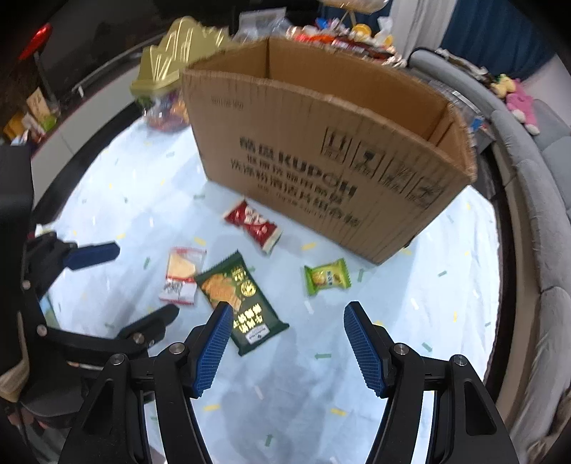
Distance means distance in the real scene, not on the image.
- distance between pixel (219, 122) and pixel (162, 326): 161mm
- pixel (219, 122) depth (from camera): 157mm
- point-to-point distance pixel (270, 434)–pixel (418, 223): 221mm
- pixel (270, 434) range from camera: 148mm
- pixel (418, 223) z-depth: 140mm
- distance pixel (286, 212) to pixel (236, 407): 201mm
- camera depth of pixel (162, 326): 118mm
